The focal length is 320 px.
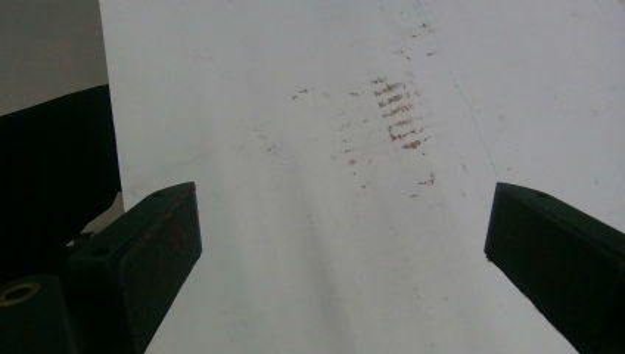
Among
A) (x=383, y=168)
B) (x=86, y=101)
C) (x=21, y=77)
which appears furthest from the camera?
(x=21, y=77)

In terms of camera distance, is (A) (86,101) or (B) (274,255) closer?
(B) (274,255)

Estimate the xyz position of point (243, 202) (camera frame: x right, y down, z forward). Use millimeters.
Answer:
(-54, 21, 255)

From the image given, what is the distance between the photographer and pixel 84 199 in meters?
0.420

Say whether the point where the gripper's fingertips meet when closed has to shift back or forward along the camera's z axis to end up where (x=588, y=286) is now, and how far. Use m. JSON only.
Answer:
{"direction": "back", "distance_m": 0.048}

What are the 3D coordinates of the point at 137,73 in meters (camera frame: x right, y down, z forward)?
(-0.155, -0.092, 0.283)

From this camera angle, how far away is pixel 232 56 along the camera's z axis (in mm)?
291

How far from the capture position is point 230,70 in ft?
0.941

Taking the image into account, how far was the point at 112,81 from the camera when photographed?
27.9cm

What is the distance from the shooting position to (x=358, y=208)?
0.258 m

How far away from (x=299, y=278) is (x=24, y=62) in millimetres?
1305

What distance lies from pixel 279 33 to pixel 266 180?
0.468 ft

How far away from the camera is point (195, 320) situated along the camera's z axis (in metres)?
0.231

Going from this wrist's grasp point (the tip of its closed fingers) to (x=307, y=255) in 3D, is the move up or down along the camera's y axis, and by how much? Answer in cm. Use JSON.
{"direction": "down", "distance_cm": 5.4}

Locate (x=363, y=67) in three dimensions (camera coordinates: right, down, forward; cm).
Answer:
(4.7, -10.0, 29.2)

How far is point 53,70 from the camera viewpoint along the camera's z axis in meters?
1.035

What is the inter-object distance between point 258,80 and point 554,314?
0.863ft

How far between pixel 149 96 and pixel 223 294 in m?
0.178

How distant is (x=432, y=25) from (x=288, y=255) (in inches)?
10.00

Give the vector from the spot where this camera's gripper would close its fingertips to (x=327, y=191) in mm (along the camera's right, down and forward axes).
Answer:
(4, 5, 148)

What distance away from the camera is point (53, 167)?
388 millimetres

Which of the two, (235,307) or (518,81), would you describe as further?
(518,81)

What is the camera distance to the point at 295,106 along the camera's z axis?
0.279 meters

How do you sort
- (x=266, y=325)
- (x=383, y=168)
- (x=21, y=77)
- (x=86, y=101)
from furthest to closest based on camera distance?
(x=21, y=77), (x=86, y=101), (x=383, y=168), (x=266, y=325)

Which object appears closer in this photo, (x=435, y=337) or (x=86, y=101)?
(x=435, y=337)

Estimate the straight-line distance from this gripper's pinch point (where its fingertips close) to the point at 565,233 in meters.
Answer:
0.064

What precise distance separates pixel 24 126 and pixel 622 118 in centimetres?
63.3
